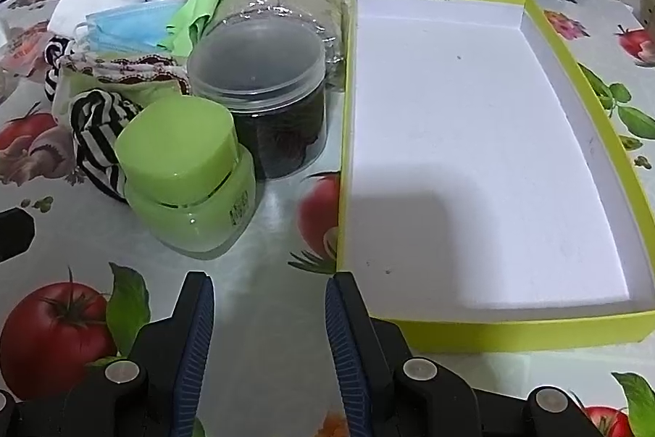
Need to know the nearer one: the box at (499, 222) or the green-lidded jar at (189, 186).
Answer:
green-lidded jar
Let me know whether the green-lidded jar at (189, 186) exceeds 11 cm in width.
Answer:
nope
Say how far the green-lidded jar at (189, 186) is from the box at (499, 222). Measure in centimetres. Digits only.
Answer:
15.1
